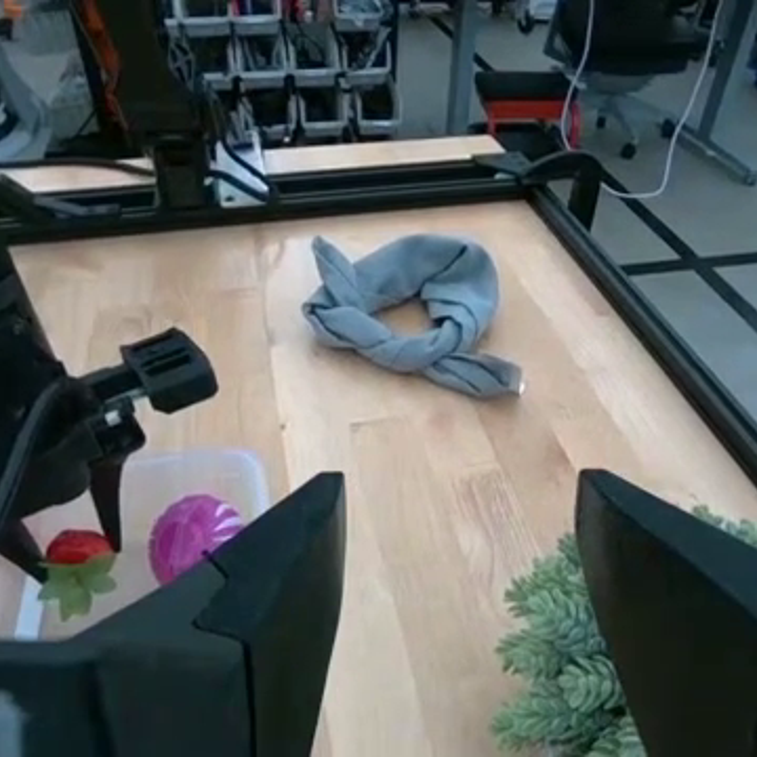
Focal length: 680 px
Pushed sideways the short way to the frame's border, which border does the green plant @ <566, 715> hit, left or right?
Right.
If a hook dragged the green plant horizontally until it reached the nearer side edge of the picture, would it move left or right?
Right.
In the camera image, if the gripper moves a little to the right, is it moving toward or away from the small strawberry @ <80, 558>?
Away from.
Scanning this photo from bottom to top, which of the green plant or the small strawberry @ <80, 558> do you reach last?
The small strawberry.
